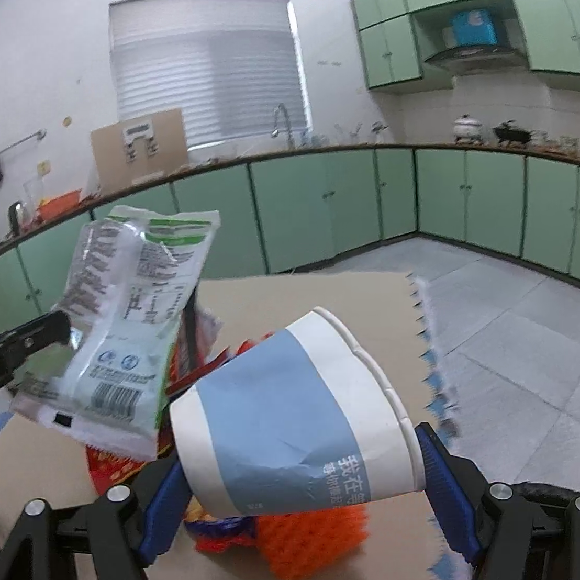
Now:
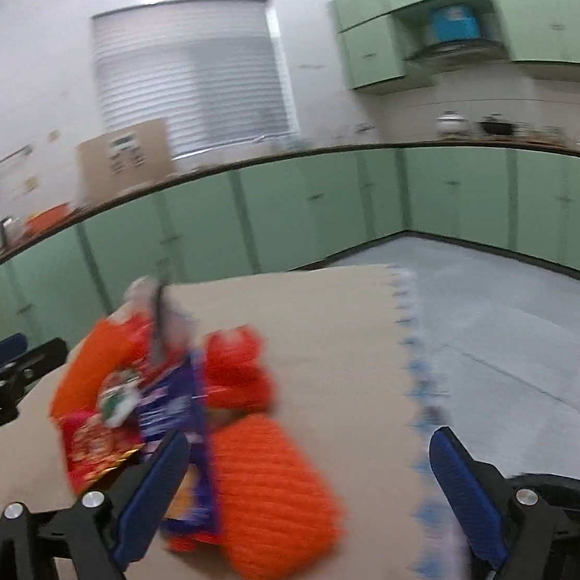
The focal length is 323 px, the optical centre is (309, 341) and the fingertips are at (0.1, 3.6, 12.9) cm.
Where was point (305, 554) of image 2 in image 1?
[327, 554]
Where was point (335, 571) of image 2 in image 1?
[354, 571]
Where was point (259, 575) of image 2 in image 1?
[285, 573]
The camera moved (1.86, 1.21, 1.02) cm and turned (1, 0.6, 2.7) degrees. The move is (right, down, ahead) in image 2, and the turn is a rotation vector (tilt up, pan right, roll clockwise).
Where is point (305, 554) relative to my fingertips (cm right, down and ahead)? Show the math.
Match in image 1: (327, 554)
Lens distortion: too large to triangulate
Depth by eye ≈ 14.6 cm
Right of the camera ≈ -0.2 cm
Down from the camera ≈ 11.4 cm
From the fingertips = (right, down, depth) − fingertips = (-0.2, 11.4, 14.6) − (0.1, 3.6, 12.9) = (-0.3, 7.8, 1.7) cm
Between the fingers? no
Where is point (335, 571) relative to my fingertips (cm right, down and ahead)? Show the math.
Match in image 1: (354, 571)
Lens distortion: too large to triangulate
Depth by eye ≈ 14.8 cm
Right of the camera ≈ 1.5 cm
Down from the camera ≈ 13.0 cm
From the fingertips = (right, down, depth) − fingertips = (1.5, 13.0, 14.8) − (0.1, 3.6, 12.9) = (1.4, 9.4, 1.9) cm
Between the fingers? no
